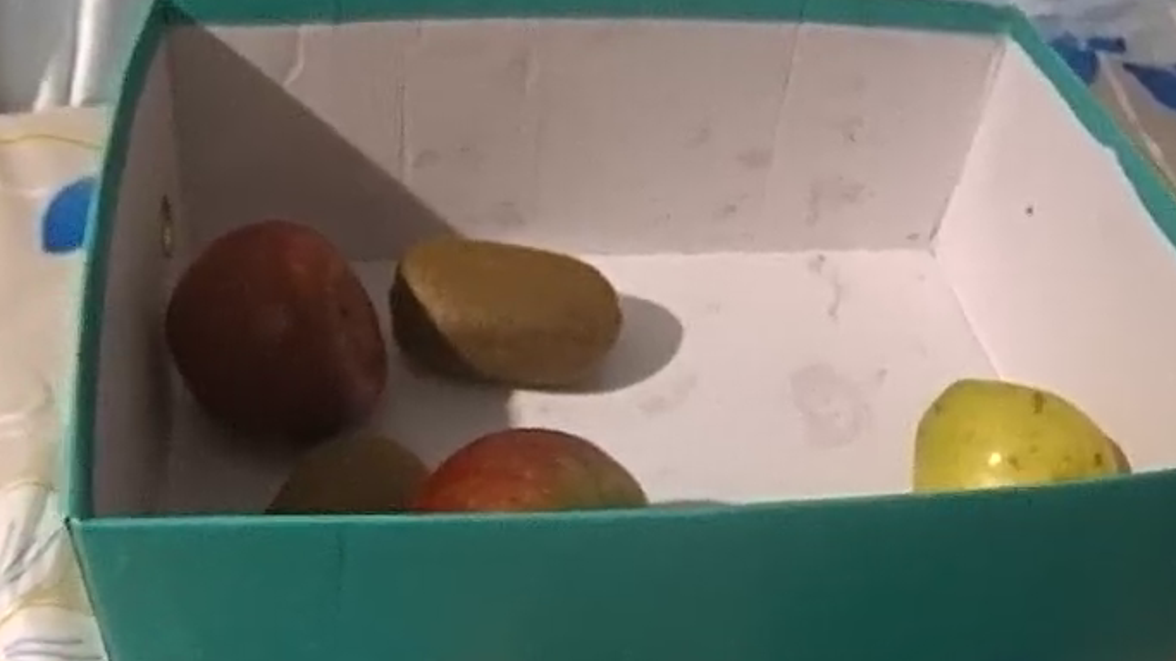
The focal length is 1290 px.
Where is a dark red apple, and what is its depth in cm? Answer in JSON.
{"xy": [276, 333], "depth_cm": 34.1}
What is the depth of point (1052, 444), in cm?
31.7
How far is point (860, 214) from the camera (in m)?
0.448
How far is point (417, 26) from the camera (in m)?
0.381
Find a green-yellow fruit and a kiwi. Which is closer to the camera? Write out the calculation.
Green-yellow fruit: pixel (1016, 436), depth ≈ 32.0 cm
Kiwi: pixel (508, 310), depth ≈ 38.0 cm
Comparison: 32.0 < 38.0
Answer: green-yellow fruit
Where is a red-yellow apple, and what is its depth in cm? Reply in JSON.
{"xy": [531, 470], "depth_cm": 28.5}
